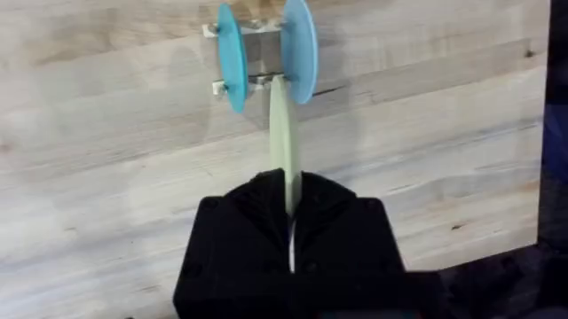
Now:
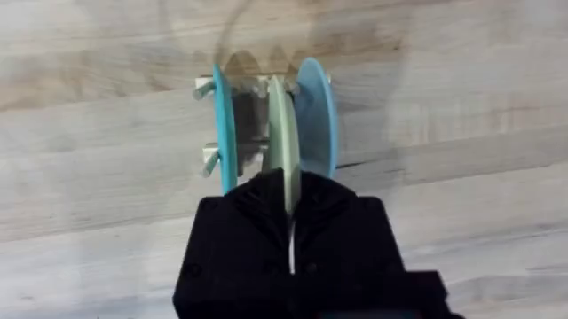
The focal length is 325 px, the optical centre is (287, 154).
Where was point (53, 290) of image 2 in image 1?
[93, 219]
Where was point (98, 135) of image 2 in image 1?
[124, 79]
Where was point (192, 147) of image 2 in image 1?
[202, 83]
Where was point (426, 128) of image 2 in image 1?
[384, 56]
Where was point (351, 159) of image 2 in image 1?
[328, 86]
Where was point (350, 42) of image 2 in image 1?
out of view
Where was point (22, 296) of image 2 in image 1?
[67, 227]
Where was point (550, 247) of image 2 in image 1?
[490, 149]
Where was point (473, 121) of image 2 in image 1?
[419, 48]
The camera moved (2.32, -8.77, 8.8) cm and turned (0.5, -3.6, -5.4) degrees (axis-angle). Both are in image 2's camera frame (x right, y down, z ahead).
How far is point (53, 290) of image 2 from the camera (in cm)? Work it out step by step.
In image 1: (93, 219)
Lens distortion: small
Without the rotation = (93, 219) rotated by (-0.5, 3.6, 5.4) degrees = (114, 203)
Shift in y = 203 − 290 = -87 px
Pixels from centre = 203 − 154 = 49 px
Depth = (focal length × move down − pixels from centre × move ahead) ÷ shift = (325 × (-8.77) − 49 × 8.8) ÷ (-87) = (-2850.25 − 431.2) ÷ (-87) = -3281.45 ÷ (-87) = 37.7 cm
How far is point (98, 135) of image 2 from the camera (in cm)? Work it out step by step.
In image 1: (124, 79)
Lens distortion: small
Without the rotation = (124, 79) rotated by (-0.5, 3.6, 5.4) degrees = (156, 70)
Shift in y = 70 − 135 = -65 px
Pixels from centre = 70 − 154 = -84 px
Depth = (focal length × move down − pixels from centre × move ahead) ÷ shift = (325 × (-8.77) − (-84) × 8.8) ÷ (-65) = (-2850.25 − (-739.2)) ÷ (-65) = -2111.05 ÷ (-65) = 32.5 cm
